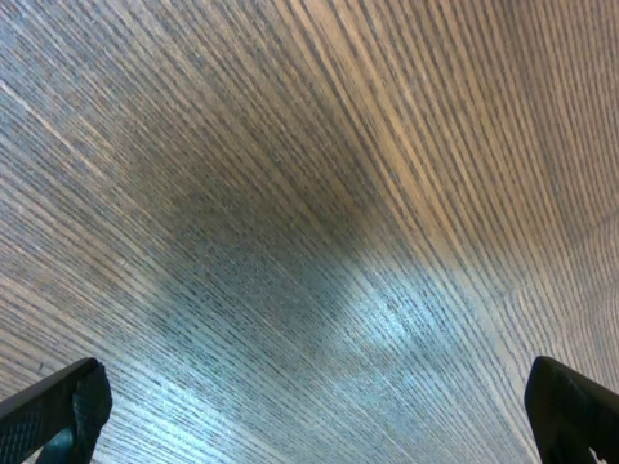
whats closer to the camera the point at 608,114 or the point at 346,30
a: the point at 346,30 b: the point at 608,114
a: the point at 346,30
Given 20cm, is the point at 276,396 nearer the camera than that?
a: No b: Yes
b: Yes
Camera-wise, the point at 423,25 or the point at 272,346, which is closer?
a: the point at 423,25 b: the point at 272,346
a: the point at 423,25
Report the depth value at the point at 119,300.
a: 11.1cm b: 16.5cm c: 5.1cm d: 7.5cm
a: 11.1cm
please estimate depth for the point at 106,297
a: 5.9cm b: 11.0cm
b: 11.0cm
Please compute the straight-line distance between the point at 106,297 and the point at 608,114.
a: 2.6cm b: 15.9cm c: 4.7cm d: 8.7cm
b: 15.9cm
